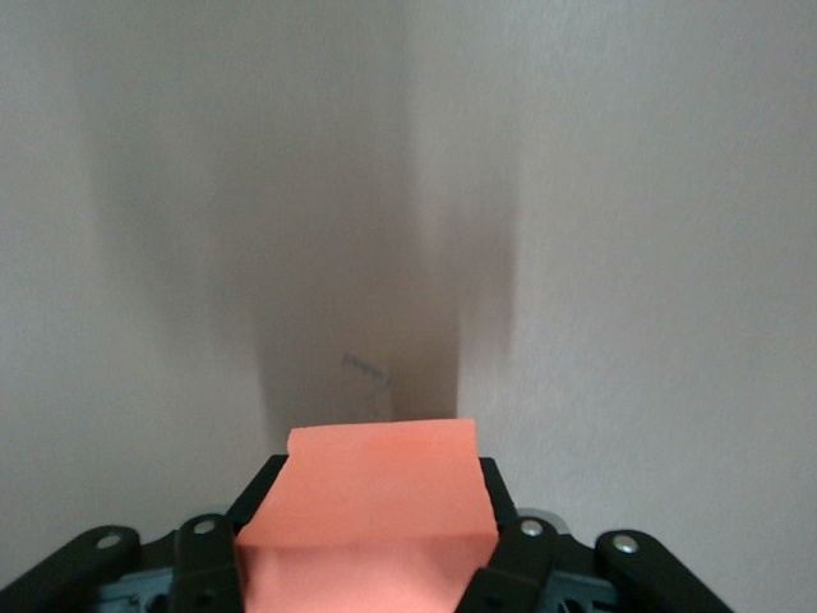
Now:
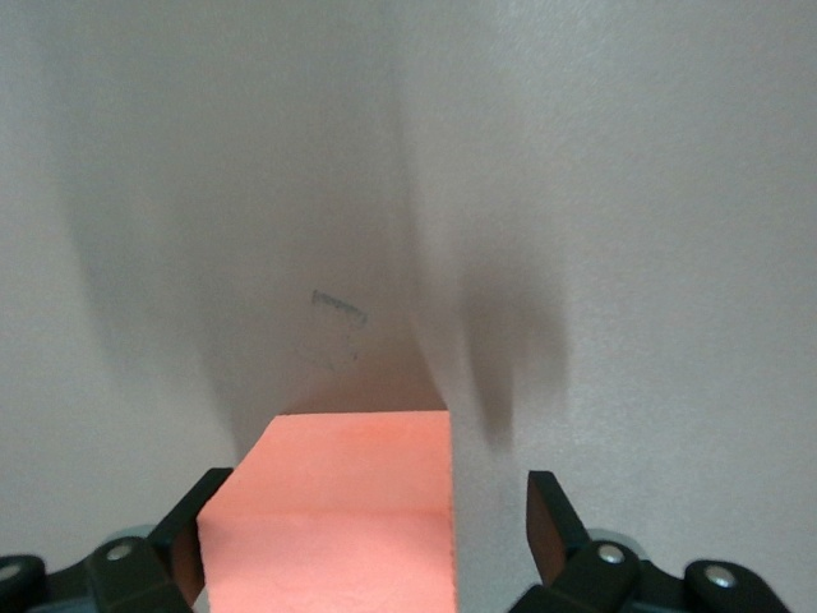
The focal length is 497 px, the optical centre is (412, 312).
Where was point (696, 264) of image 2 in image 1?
[677, 369]
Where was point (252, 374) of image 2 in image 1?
[280, 420]
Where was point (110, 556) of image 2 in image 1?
on the gripper
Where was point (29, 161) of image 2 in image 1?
[92, 211]
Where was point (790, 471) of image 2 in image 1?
[729, 541]
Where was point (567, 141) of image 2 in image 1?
[583, 255]
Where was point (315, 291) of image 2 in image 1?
[347, 356]
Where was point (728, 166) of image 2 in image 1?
[715, 292]
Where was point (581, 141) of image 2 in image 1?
[595, 256]
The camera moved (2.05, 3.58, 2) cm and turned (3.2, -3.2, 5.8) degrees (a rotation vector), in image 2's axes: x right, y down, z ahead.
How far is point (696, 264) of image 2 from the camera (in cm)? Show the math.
In image 1: (677, 369)
Lens distortion: small
With the camera's turn undone = (677, 369) rotated by (-3.2, 3.2, -5.8) degrees = (722, 370)
Disparity in y = 370 - 264 = 106 px
Pixels from centre = 370 - 312 = 58 px
Depth = (focal length * move down - pixels from centre * move ahead) / disparity = (497 * 3.58 - 58 * 2) / 106 = (1779.26 - 116) / 106 = 1663.26 / 106 = 15.7 cm
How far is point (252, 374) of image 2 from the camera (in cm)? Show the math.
In image 1: (280, 420)
Lens distortion: small
With the camera's turn undone = (280, 420) rotated by (-3.2, 3.2, -5.8) degrees = (321, 459)
Disparity in y = 459 - 374 = 85 px
Pixels from centre = 459 - 312 = 147 px
Depth = (focal length * move down - pixels from centre * move ahead) / disparity = (497 * 3.58 - 147 * 2) / 85 = (1779.26 - 294) / 85 = 1485.26 / 85 = 17.5 cm
